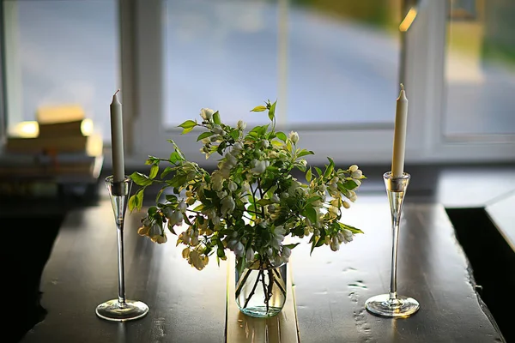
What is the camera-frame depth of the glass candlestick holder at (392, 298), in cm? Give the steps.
Edges: (390, 171), (389, 317)
Actual span parallel to the image plane ≈ 26.0 cm
Apparent span = √((390 - 389)² + (317 - 171)²) = 146 px
Focal length ≈ 1270 px
Distance = focal length · actual span / apparent span = 1270 · 26.0 / 146 = 226.2 cm
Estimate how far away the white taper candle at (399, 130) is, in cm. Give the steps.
Edges: (403, 84), (396, 177)
Actual span parallel to the image plane ≈ 16.3 cm
Apparent span = √((403 - 396)² + (177 - 84)²) = 93 px
Distance = focal length · actual span / apparent span = 1270 · 16.3 / 93 = 222.6 cm
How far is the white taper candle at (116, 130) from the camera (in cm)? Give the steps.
Edges: (115, 91), (119, 182)
Actual span parallel to the image plane ≈ 15.7 cm
Apparent span = √((119 - 115)² + (182 - 91)²) = 91 px
Distance = focal length · actual span / apparent span = 1270 · 15.7 / 91 = 219.1 cm
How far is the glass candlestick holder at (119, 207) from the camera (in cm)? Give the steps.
Edges: (126, 176), (126, 321)
Actual span parallel to the image plane ≈ 25.6 cm
Apparent span = 321 - 176 = 145 px
Distance = focal length · actual span / apparent span = 1270 · 25.6 / 145 = 224.2 cm
